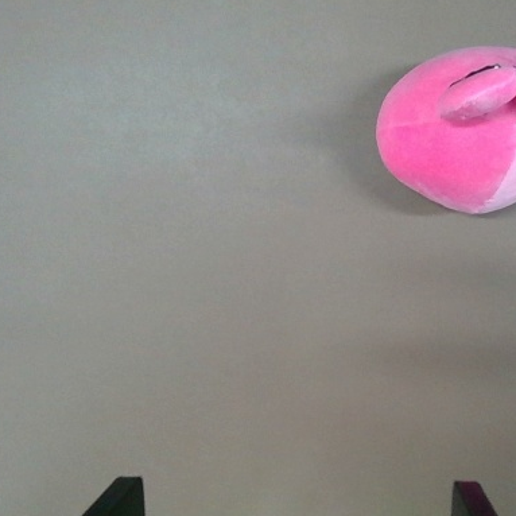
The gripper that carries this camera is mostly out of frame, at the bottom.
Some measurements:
Query: How much farther forward along the tool axis is the pink toy seen at (478, 125) than the fingertips?
Result: 0.278 m.
Query: For alignment with the pink toy seen at (478, 125), how should the TCP move across and up or down in its own frame?
Result: 0.130 m to the right, 0.194 m up.
